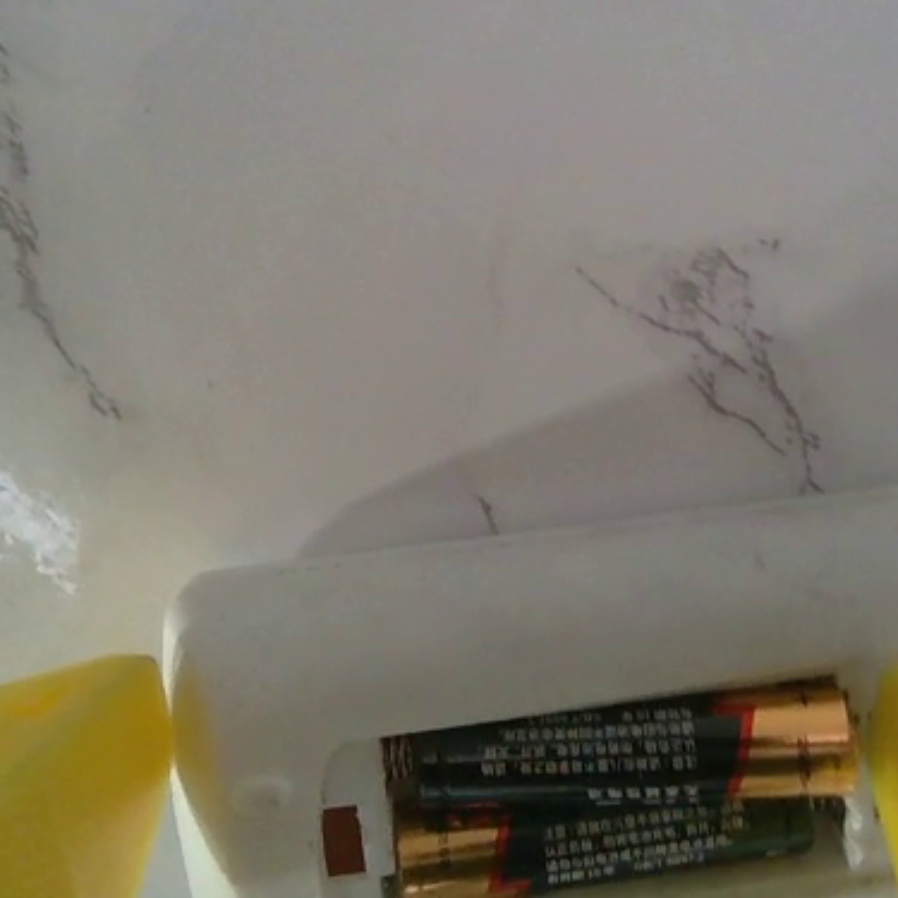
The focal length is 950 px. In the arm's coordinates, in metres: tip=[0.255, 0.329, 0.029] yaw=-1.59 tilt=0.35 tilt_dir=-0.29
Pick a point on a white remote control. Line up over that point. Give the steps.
White remote control: at (710, 587)
Where the gripper would land: (522, 709)
Offset right in the image ≈ 0.020 m
Offset up in the image ≈ 0.010 m
Image right, in the arm's axes = (cos(yaw), sin(yaw)) = (cos(-1.59), sin(-1.59)) = (-0.019, -1.000)
Image up, in the arm's axes = (-sin(yaw), cos(yaw)) = (1.000, -0.019)
Move = offset right × image right + offset up × image up = 0.020 × (-0.019, -1.000) + 0.010 × (1.000, -0.019) = (0.010, -0.020) m
Goal = tip + move = (0.255, 0.329) + (0.010, -0.020) = (0.265, 0.309) m
Distance to move = √(0.010² + (-0.020)²) = 0.022 m
Lined up already (within 0.02 m)? 0.022 ≥ 0.02, so no
